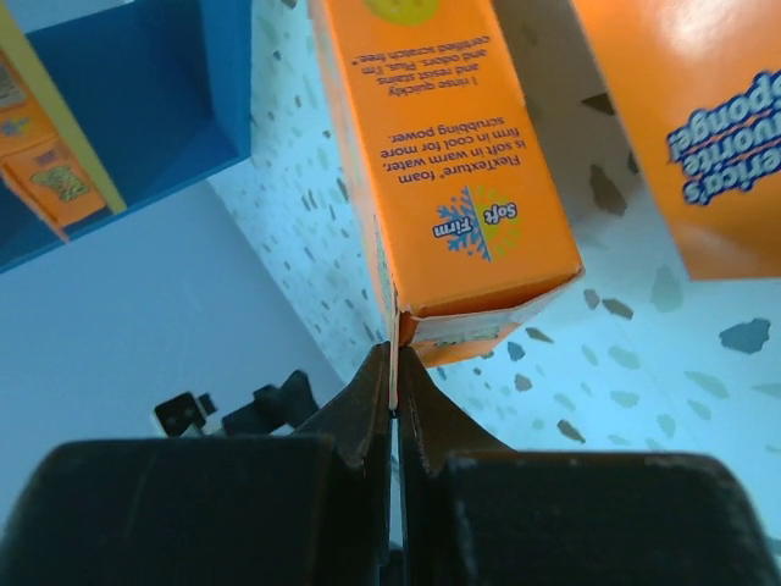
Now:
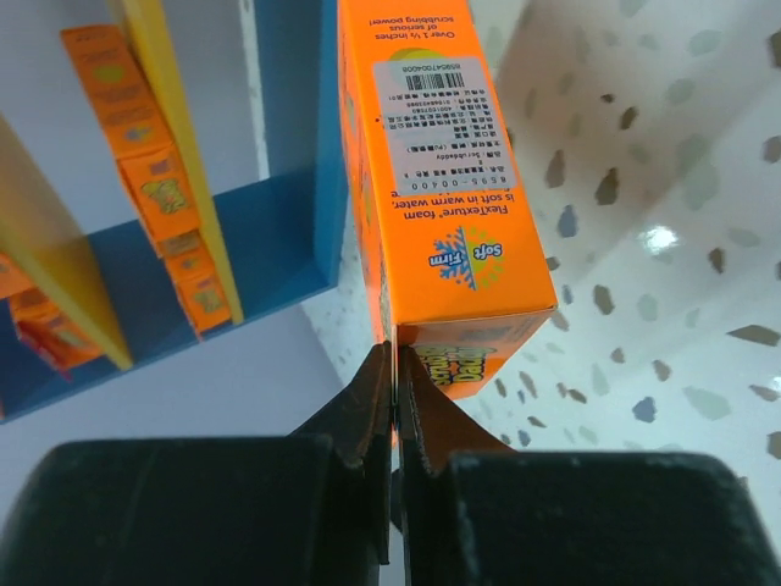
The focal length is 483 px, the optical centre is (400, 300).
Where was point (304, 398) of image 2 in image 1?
[225, 293]
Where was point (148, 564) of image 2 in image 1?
on the gripper
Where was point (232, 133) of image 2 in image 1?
out of view
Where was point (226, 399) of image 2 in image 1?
[129, 302]
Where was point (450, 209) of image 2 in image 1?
moved
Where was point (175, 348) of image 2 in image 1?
[32, 252]
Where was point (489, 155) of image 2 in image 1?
moved
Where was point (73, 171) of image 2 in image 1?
out of view
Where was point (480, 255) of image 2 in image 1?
moved
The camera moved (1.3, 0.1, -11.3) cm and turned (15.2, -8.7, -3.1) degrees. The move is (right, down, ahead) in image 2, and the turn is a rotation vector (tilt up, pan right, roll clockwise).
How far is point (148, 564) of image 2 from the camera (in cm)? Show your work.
Same point in image 1: it moves with the camera, so can't triangulate
Depth by eye ~ 2.9 cm
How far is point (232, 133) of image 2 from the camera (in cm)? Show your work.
Same point in image 1: out of view, so can't triangulate
Depth by eye ~ 70.3 cm
